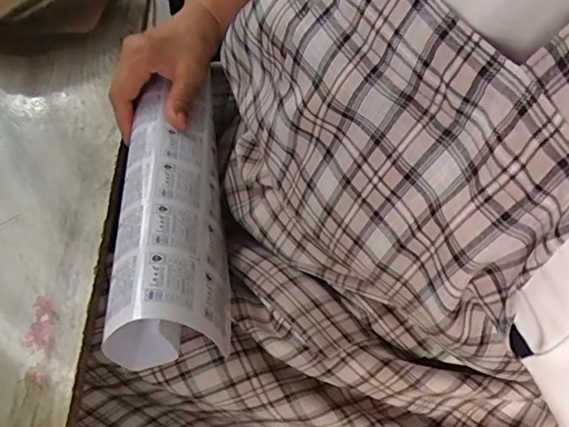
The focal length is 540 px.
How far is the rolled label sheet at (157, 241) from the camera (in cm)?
41.9
